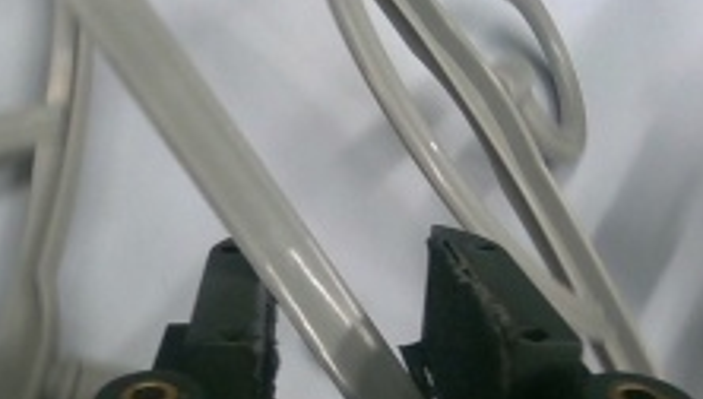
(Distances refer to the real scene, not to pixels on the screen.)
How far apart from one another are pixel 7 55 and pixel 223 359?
132 millimetres

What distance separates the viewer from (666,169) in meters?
0.250

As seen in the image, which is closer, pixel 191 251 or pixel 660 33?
pixel 191 251

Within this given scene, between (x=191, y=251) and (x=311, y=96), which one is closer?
(x=191, y=251)

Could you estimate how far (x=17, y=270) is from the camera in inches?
5.55

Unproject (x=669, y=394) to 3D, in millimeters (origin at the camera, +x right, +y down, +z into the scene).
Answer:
(33, 20, 73)

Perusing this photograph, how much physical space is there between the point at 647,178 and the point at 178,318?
169 mm

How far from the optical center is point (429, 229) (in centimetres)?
19.6

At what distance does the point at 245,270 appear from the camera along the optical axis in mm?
98

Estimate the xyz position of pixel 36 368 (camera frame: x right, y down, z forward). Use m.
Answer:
(-0.063, 0.034, 0.131)

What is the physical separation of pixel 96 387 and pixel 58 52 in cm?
8.8

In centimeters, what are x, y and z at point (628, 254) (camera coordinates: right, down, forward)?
(8.6, 1.8, 22.2)

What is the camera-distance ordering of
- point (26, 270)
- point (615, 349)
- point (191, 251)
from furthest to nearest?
point (615, 349) > point (191, 251) > point (26, 270)

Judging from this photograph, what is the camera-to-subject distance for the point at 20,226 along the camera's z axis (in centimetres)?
14.9

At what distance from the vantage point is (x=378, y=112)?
0.689 feet

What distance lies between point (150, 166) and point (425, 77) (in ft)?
0.315

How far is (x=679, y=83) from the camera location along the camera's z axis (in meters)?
0.278

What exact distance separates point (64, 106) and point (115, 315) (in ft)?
0.172

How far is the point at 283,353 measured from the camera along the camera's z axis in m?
0.159

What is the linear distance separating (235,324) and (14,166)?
0.328 feet

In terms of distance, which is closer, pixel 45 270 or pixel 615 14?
pixel 45 270

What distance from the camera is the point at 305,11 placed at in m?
0.220

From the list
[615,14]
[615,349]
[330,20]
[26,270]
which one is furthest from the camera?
[615,14]
